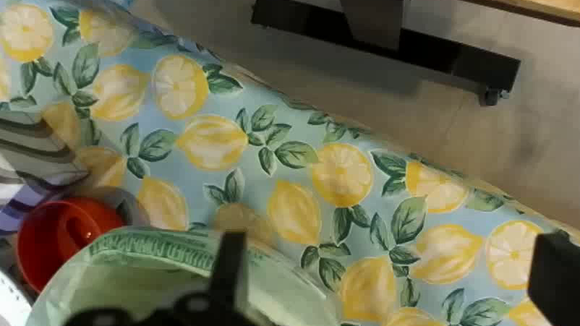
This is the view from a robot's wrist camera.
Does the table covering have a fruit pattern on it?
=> Yes, it is printed with a fruit pattern.
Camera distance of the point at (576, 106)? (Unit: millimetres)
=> Approx. 1394 mm.
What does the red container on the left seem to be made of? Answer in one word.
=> Plastic
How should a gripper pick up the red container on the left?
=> Grip it gently by the rim.
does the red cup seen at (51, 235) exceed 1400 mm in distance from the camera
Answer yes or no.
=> No.
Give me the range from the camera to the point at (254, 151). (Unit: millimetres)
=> Approx. 662 mm.
